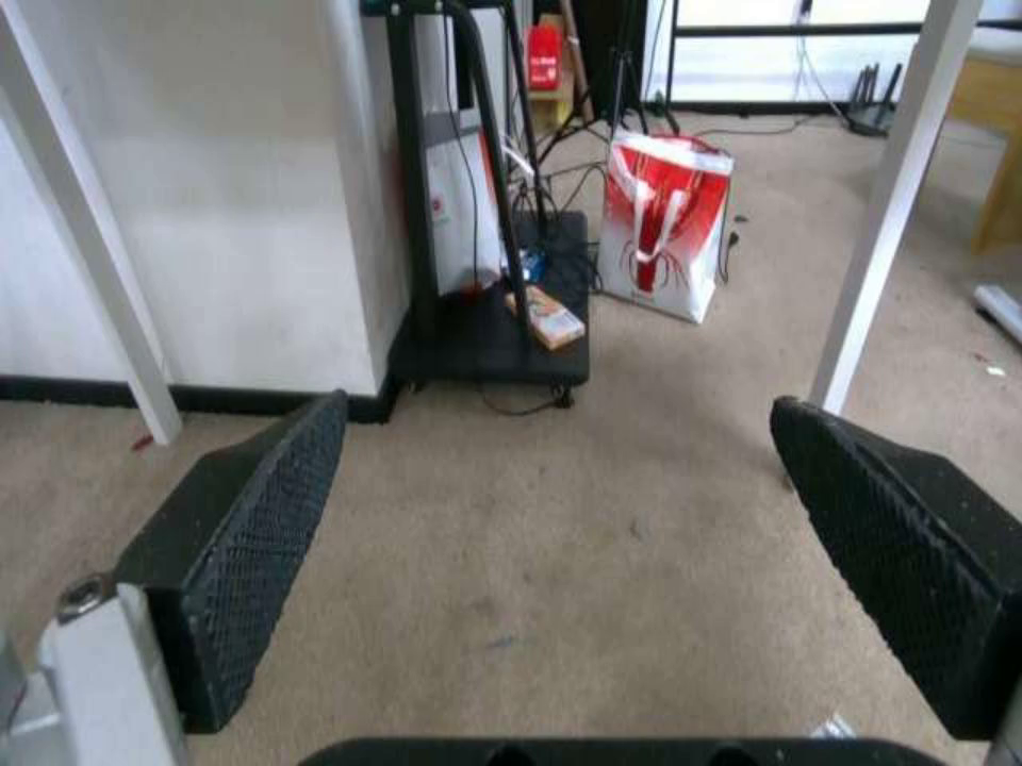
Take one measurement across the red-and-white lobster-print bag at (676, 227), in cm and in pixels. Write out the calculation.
Real size ≈ 27.7 cm
Edge pixels: (604, 217), (721, 234)
Size in the image = √((721 − 604)² + (234 − 217)²) = 118 px
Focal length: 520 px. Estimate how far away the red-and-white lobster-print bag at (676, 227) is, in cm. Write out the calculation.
Distance = focal length × real size ÷ size in the image = 520 × 27.7 ÷ 118 = 122.1 cm
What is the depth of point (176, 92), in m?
0.80
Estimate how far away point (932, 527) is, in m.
0.08
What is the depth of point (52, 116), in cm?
83.8
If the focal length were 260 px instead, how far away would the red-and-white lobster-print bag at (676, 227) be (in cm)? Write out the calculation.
Distance = focal length × real size ÷ size in the image = 260 × 27.7 ÷ 118 = 61.0 cm
